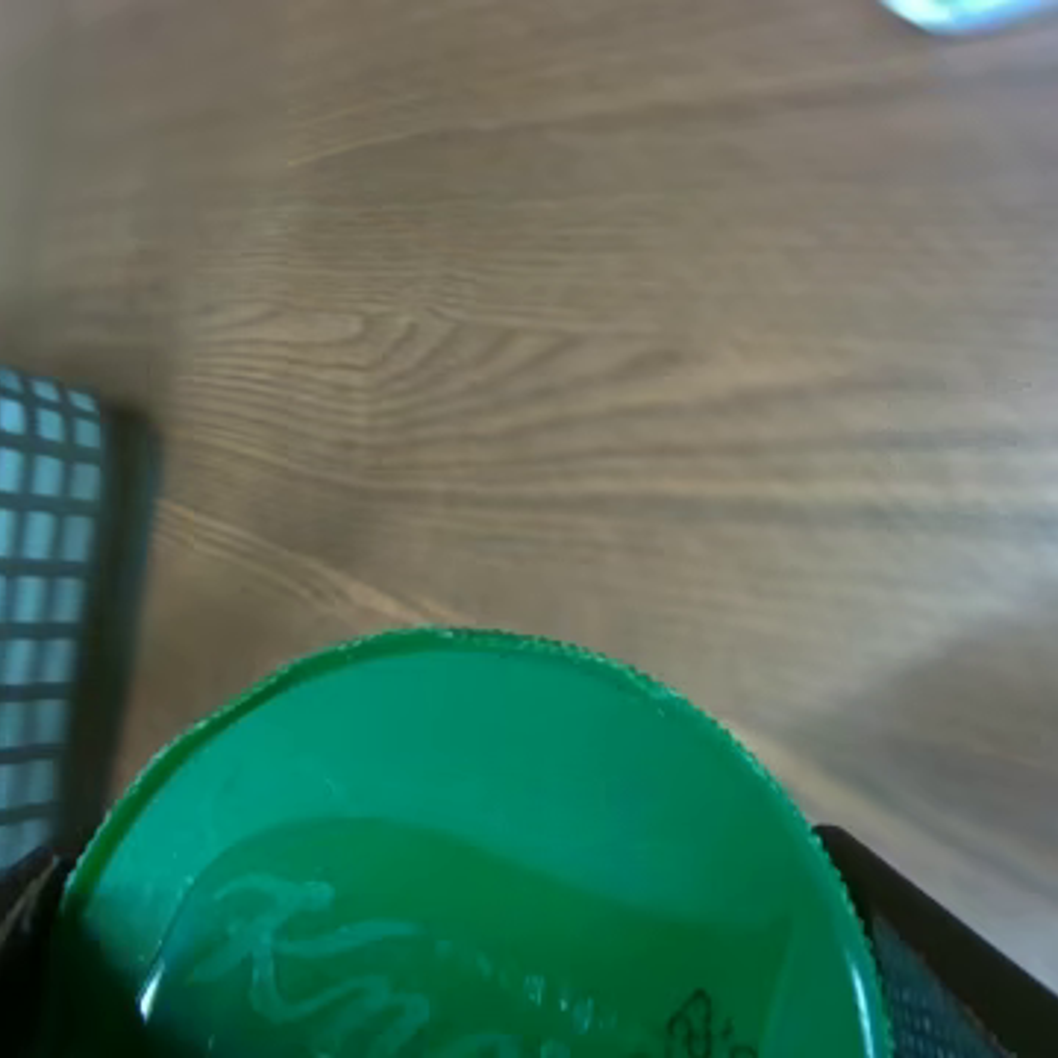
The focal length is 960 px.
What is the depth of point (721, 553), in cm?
31.8
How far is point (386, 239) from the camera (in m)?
0.46
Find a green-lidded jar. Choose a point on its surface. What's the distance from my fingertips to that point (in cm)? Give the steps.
Where the fingertips would meet: pixel (465, 875), depth ≈ 9.5 cm
Green-lidded jar: pixel (459, 856), depth ≈ 7.4 cm
Forward = object depth - fingertip depth = 7.4 - 9.5 = -2.1 cm
Right of the fingertips ≈ 0.0 cm
Down from the fingertips ≈ -0.9 cm
Straight-line distance = √(forward² + right² + down²) = √((-2.1)² + 0.0² + (-0.9)²) = 2.3 cm
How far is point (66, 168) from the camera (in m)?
0.77
